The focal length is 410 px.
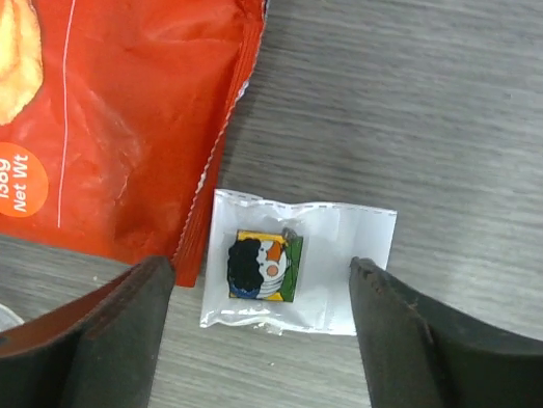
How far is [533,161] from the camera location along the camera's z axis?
0.446ft

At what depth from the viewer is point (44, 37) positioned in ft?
0.405

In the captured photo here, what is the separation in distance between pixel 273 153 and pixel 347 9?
0.171 ft

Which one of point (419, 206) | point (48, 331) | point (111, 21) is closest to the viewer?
point (48, 331)

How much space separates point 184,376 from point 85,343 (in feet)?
0.342

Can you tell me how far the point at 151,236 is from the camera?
0.454 ft

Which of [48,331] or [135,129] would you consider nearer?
[48,331]

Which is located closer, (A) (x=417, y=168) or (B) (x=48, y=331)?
(B) (x=48, y=331)

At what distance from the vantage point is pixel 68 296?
169 millimetres

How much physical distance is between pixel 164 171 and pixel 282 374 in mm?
95

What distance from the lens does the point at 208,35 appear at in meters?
0.120

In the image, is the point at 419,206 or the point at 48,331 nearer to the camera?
the point at 48,331

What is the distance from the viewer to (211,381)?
17.0cm

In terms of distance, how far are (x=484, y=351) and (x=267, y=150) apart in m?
0.099

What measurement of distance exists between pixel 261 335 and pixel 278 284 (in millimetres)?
27

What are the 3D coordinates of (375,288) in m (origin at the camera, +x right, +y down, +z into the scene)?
(0.029, 0.024, 0.115)

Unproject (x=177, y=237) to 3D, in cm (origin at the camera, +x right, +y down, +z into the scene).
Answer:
(-3.2, 1.1, 14.0)

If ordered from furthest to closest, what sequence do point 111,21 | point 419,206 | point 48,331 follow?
point 419,206
point 111,21
point 48,331

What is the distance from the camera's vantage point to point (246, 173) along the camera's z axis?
0.486 ft

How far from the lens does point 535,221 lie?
5.50 inches

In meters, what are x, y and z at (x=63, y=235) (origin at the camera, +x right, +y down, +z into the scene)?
(-0.071, 0.011, 0.138)

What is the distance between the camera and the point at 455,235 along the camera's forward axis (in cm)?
14.4

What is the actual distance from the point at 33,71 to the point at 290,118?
83 mm
